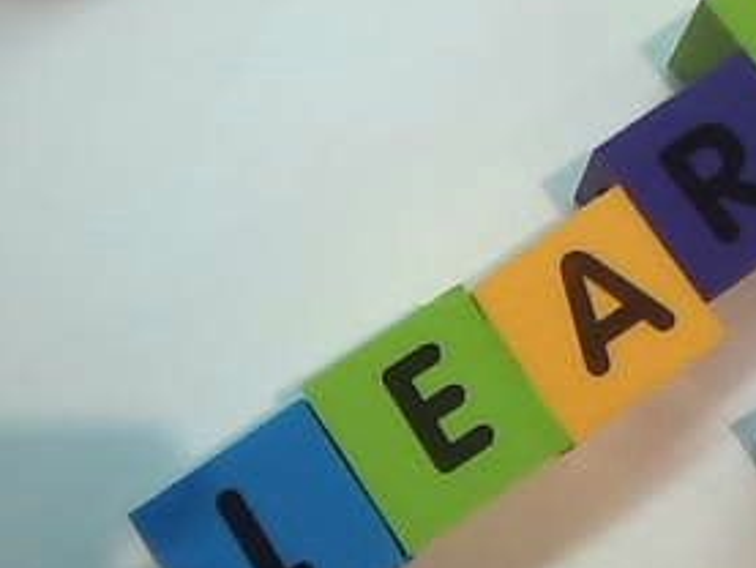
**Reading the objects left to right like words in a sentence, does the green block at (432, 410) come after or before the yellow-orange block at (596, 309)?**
Before

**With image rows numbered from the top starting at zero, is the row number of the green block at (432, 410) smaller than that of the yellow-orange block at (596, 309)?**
No

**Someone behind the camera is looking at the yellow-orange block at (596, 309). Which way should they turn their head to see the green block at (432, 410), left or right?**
Left

